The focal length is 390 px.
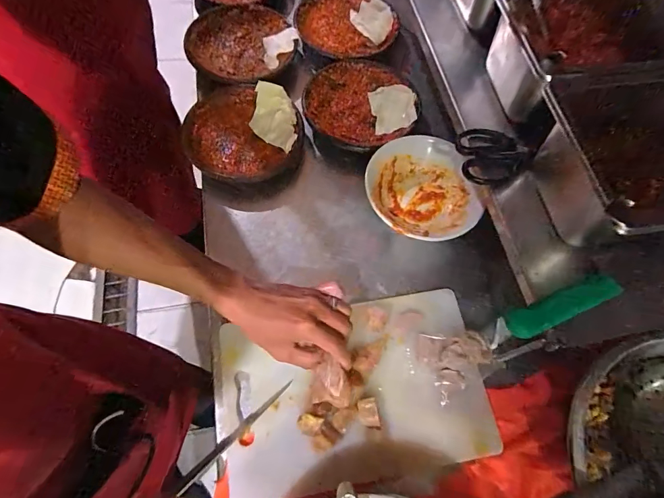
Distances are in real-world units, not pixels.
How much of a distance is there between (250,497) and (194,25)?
2.319 feet

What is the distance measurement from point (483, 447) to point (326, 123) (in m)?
0.48

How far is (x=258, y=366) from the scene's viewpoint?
0.45 m

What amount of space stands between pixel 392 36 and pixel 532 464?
664 mm

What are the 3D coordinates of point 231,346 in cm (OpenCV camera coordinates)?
(-11.9, 11.5, 45.4)

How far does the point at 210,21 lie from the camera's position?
0.67 metres

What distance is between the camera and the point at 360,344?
1.492ft

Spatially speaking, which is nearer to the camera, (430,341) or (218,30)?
(430,341)

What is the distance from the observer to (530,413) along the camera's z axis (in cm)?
45.0

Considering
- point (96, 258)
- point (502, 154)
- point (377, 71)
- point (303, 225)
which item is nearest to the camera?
point (96, 258)

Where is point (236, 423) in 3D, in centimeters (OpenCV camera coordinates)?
(-10.3, 18.9, 41.7)

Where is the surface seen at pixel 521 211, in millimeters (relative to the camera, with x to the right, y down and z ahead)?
(249, -49, 506)

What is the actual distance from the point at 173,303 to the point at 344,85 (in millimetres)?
1020

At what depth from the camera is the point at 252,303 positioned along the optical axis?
39.1 centimetres

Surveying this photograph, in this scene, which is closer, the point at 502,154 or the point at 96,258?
the point at 96,258

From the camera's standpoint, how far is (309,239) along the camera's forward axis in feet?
1.72

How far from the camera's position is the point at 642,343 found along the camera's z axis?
1.354ft

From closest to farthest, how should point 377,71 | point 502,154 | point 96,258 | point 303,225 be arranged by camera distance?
1. point 96,258
2. point 502,154
3. point 303,225
4. point 377,71

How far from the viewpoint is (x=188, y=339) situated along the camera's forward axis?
1.32 m

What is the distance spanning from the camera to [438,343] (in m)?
0.45

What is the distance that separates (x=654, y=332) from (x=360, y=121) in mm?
461

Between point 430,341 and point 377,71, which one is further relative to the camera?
point 377,71

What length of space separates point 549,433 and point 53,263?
1.46 meters
